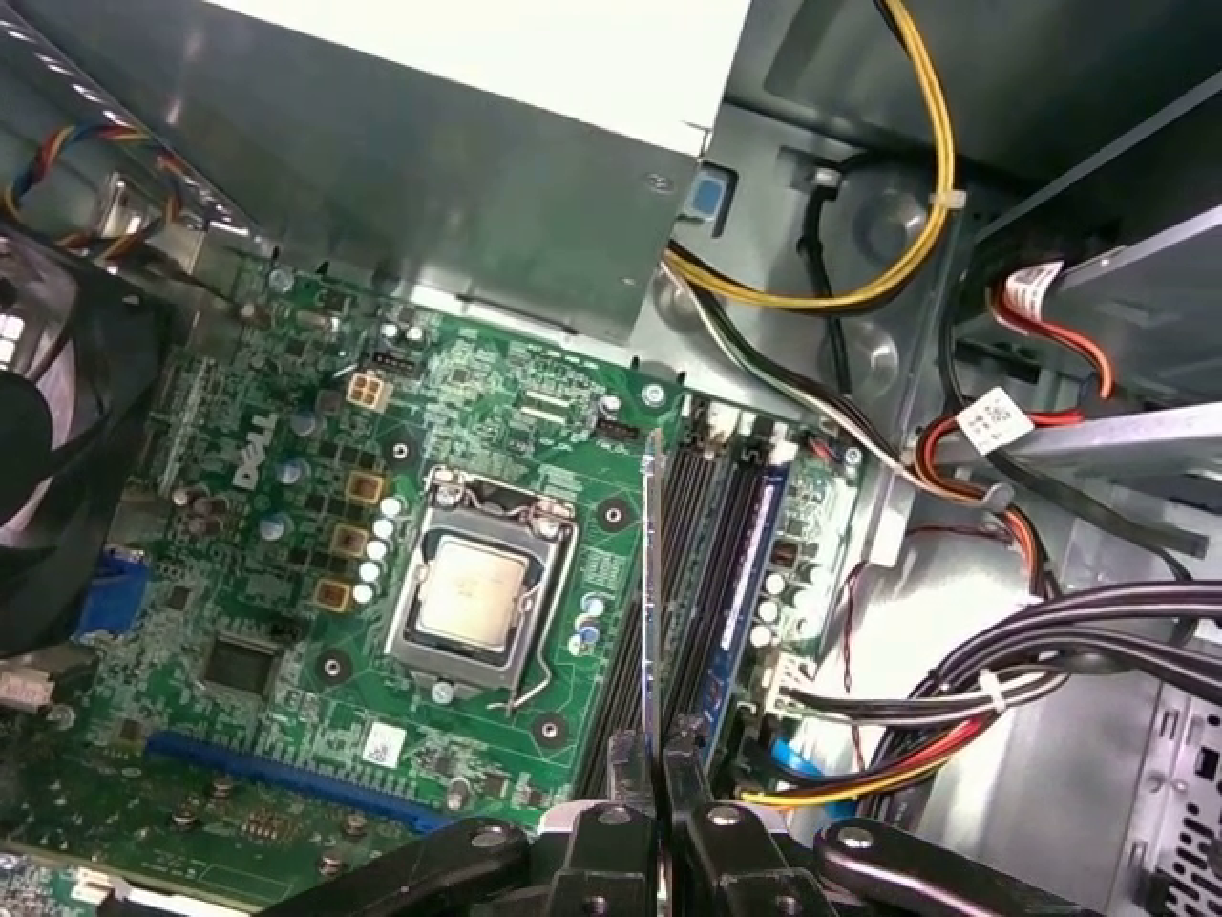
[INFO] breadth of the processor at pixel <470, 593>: 3 cm.
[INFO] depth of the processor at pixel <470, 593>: 25 cm.
